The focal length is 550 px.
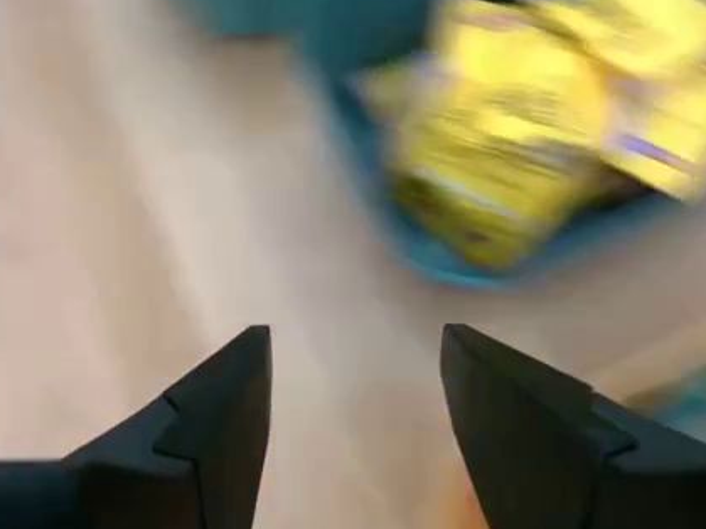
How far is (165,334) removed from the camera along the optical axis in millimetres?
261

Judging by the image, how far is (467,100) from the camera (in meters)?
0.211

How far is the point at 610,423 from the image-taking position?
0.233 ft

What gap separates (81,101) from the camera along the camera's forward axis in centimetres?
30.1

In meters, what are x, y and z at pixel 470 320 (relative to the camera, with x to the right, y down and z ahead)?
(0.053, 0.025, 0.253)

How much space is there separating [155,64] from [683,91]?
0.262 meters

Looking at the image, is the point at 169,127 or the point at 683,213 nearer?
the point at 683,213

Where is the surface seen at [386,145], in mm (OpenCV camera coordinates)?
(15, -53, 245)

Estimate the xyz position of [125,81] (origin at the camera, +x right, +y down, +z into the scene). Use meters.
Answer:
(-0.132, -0.106, 0.302)

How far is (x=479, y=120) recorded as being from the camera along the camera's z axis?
0.210 metres

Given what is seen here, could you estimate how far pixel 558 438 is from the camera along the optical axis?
0.068 meters

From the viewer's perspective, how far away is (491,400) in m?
0.085

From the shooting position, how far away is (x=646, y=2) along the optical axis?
237 millimetres

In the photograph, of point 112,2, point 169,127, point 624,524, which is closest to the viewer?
point 624,524

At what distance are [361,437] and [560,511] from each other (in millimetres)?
182

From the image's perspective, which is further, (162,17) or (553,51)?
(162,17)

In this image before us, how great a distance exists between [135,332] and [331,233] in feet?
0.356

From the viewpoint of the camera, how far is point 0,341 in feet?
0.870

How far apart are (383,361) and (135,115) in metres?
0.192

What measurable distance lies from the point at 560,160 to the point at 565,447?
0.160 meters

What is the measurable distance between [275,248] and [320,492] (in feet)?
0.376

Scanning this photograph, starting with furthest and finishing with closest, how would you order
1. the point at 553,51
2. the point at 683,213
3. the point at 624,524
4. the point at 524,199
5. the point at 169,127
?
the point at 169,127, the point at 683,213, the point at 553,51, the point at 524,199, the point at 624,524
